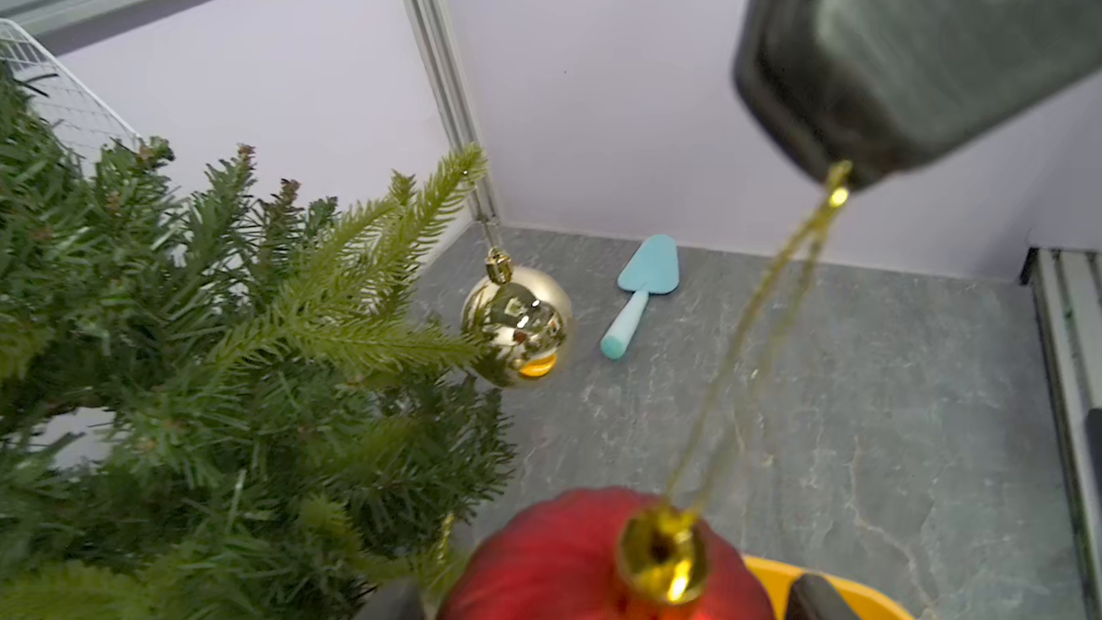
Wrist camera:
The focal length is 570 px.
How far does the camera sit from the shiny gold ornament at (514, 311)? 27 cm
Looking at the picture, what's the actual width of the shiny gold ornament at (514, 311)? 5 cm
